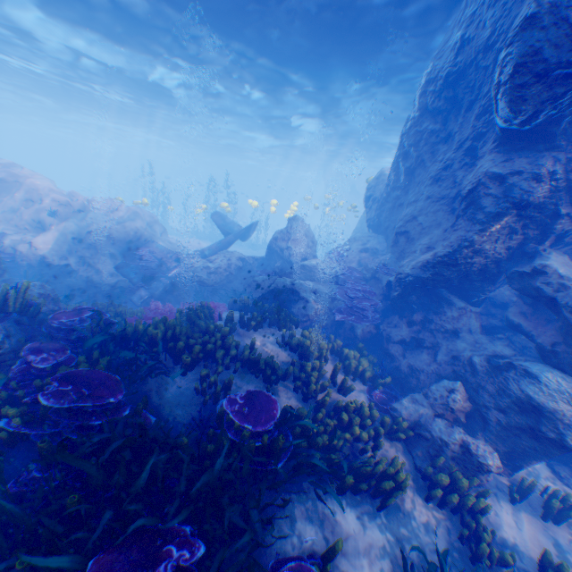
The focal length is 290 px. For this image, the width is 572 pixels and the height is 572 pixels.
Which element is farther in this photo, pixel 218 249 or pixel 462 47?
pixel 218 249

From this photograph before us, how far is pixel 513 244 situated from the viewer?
299 inches

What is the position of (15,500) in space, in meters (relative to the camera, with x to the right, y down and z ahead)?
(-3.51, 2.79, 3.71)

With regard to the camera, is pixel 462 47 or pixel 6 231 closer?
pixel 462 47

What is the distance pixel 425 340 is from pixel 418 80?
45.2ft

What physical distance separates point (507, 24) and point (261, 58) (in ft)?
38.6

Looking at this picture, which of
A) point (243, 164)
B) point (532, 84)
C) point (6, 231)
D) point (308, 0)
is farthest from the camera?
point (243, 164)

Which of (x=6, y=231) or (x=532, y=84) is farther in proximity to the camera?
(x=6, y=231)

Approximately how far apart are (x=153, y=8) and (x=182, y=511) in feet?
57.3

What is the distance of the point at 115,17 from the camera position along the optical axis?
1325 centimetres

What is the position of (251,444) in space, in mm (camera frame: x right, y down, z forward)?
(-574, 2646, 4770)

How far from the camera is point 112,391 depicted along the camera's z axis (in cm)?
457

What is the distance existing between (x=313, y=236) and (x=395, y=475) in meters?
13.1

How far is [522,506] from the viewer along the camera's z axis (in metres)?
6.30

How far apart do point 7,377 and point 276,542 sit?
5.44m

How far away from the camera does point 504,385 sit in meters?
6.56

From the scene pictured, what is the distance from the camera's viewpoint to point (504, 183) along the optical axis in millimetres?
7016

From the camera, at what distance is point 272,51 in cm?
1407

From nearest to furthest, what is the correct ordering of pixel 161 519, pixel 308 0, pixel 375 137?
pixel 161 519 → pixel 308 0 → pixel 375 137

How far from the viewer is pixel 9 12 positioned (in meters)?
14.2

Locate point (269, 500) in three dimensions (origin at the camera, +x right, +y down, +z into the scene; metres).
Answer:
(-0.27, 3.56, 4.73)

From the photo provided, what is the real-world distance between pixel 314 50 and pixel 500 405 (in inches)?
622

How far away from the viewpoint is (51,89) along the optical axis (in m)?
27.2
